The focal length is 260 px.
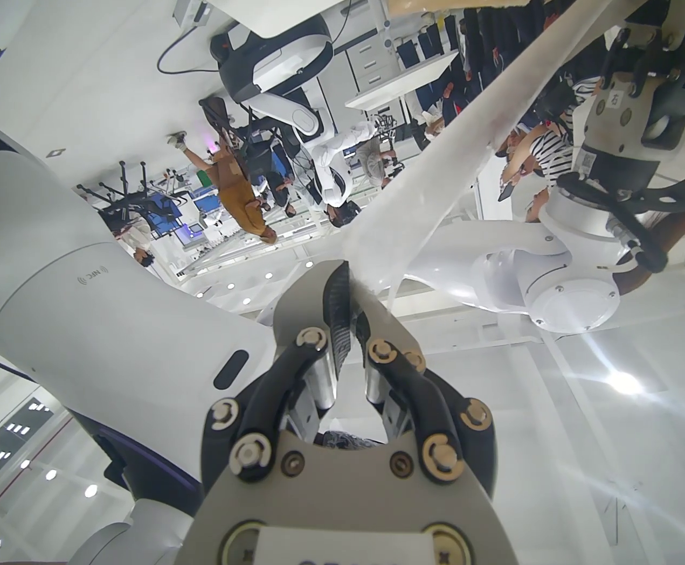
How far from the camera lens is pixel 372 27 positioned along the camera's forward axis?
2.063 metres

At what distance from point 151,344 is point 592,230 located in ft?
1.626

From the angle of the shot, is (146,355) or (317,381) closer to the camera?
(317,381)

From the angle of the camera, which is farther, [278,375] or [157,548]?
[157,548]

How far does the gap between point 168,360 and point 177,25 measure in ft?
5.689

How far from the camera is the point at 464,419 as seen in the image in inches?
2.74

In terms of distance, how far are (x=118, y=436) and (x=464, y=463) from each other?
0.409 meters

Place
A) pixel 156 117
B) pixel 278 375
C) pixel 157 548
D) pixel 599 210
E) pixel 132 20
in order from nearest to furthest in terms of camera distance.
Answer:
pixel 278 375 → pixel 599 210 → pixel 157 548 → pixel 132 20 → pixel 156 117

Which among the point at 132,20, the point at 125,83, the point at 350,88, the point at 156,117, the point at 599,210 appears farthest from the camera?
the point at 350,88

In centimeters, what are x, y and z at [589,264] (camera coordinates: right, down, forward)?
(20.7, -1.5, 20.2)

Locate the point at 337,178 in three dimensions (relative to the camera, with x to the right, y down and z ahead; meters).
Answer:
(-0.034, -0.747, 1.834)

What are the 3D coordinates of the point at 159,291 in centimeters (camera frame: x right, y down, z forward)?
(-28.6, 1.3, 39.7)

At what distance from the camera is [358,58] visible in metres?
2.368

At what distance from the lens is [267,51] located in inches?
52.62

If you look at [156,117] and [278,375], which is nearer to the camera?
[278,375]

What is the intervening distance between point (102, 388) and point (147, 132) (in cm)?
302.6

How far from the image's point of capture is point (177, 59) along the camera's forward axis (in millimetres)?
1482

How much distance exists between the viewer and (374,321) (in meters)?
0.107

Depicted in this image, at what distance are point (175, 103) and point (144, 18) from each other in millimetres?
1185

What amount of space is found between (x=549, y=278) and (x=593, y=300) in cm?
4.2

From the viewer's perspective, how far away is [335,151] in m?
1.687

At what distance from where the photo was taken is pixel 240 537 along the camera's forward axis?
48mm

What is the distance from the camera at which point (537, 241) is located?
23.2 centimetres
